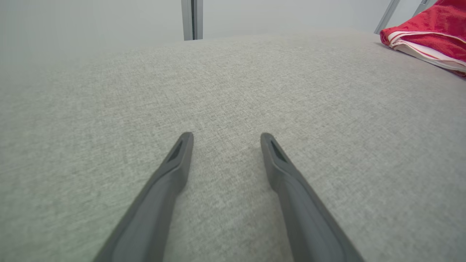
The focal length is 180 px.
For this image, determine the depth of point <418, 168>. Give it in cm. Digits only.
11.0

Quick one: depth of the grey post at <192, 17>? Give it in cm. Digits only.
54.0

From where this photo was taken, how far away is point <252, 185>? Give it in cm. Digits only.
9.3

What's the depth of point <270, 141> in this frame? Give it in cm. Digits only.
9.3

